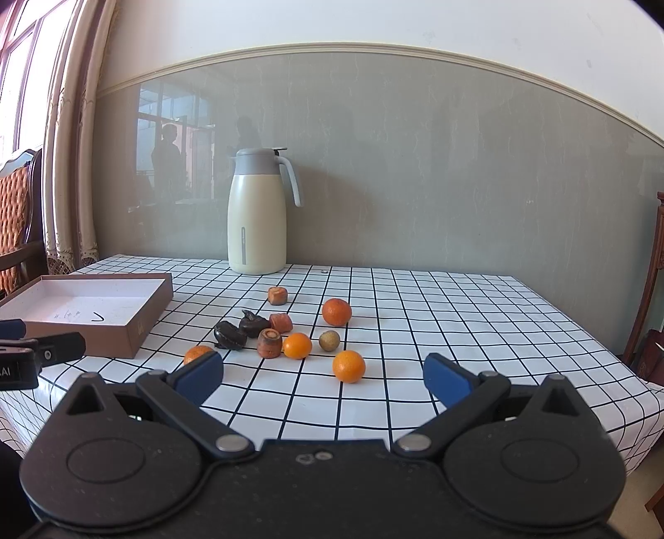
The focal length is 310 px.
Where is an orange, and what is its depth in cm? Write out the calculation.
Location: (349, 366)
Edge pixels: (332, 366), (365, 366)
Size in the image = 365 - 332 = 33 px
True size ≈ 3.6 cm
Distance = focal length · true size / size in the image = 310 · 3.6 / 33 = 33.8 cm
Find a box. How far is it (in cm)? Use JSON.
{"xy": [89, 309], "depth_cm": 43.2}
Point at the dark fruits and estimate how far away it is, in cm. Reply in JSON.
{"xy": [230, 335], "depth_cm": 36.1}
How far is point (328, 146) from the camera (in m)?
0.692
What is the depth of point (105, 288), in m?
0.484
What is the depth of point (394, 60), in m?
0.607
